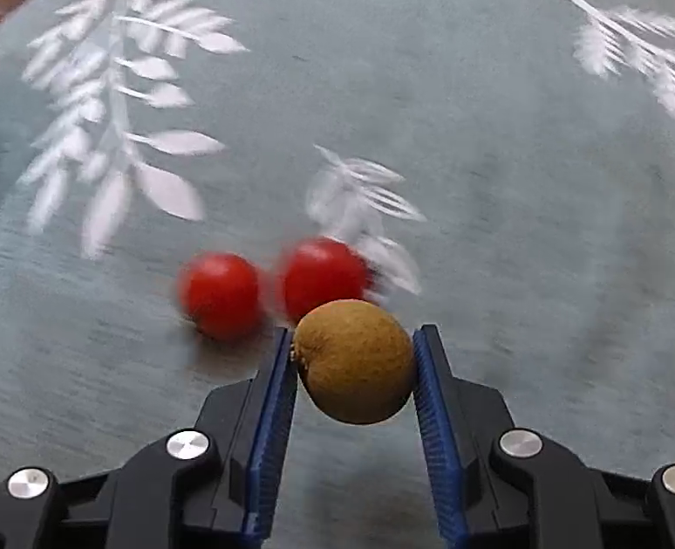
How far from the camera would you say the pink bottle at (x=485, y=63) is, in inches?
not in view
Where in the image do you see a teal tablecloth, and how far from the camera (in inches)?
(x=534, y=120), 8.0 in
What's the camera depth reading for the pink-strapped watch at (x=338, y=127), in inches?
no pink-strapped watch visible
How far is the spot at (x=453, y=34) from me, looking through this camera, in inches?
9.7
I want to know how far the spot at (x=185, y=197) is from the camera. Report lengths in inches.
8.6
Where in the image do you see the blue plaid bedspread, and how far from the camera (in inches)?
no blue plaid bedspread visible
